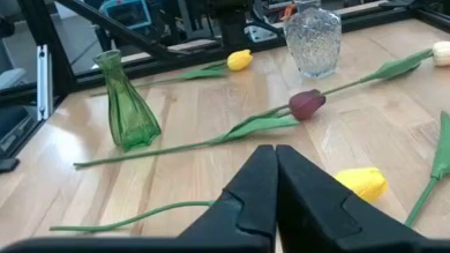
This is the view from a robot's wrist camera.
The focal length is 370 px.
Turning the picture 90 degrees anticlockwise into portrait, which half would hold the green vase, the top or bottom?
Answer:
Bottom
Moving the green vase away from the photo's centre by pushing: which side is the pusher on, right or left?
Answer:
Right
Reading the photo as a north-up map, which of the yellow tulip at x=364, y=179 or the green vase would you reach first when walking in from its southern edge?
Answer:
The yellow tulip
If the dark red tulip at x=305, y=103 were moved to the opposite side of the gripper, would it then be to the left of the gripper from the camera's view?
Answer:
Yes
Towing the yellow tulip at x=364, y=179 and the dark red tulip at x=305, y=103 away from the lens together, is the dark red tulip at x=305, y=103 the trailing one?
Answer:
No
If one sentence says the dark red tulip at x=305, y=103 is not left of centre and another says the dark red tulip at x=305, y=103 is not right of centre, which sentence is wrong, the first or the second?
Answer:
The second
